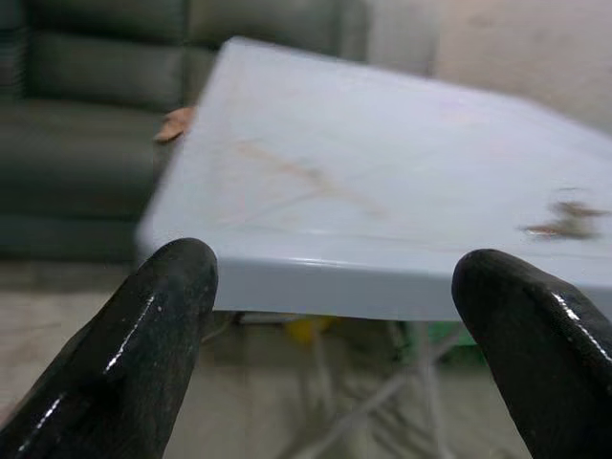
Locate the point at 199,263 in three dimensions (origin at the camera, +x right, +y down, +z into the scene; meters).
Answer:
(-0.025, 0.008, 0.089)

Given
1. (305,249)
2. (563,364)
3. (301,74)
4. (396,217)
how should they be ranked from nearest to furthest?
(563,364), (305,249), (396,217), (301,74)

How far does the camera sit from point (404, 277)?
0.248m

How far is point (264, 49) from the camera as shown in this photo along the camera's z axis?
31.21 inches

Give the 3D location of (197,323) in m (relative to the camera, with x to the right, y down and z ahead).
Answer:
(-0.025, 0.022, 0.088)

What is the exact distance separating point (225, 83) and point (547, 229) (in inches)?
17.19

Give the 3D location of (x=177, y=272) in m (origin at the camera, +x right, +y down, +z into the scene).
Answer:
(-0.027, 0.009, 0.079)

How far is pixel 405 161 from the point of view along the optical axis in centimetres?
42.7

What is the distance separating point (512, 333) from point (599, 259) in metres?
0.303

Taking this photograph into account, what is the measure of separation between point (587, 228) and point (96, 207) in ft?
3.285

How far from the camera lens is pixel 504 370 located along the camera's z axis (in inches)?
3.16

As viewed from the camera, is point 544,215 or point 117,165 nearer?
point 544,215

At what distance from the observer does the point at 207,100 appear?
46.5 cm

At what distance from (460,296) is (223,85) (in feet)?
1.686

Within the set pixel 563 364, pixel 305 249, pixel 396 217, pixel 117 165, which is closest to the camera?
pixel 563 364

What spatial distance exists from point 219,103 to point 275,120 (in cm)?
7.3

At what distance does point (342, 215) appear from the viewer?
0.295 metres

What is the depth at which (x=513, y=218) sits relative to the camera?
13.87 inches

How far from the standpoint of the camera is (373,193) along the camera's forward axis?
340mm

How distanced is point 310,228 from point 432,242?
0.306ft

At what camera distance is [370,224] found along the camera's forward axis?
29.4 centimetres
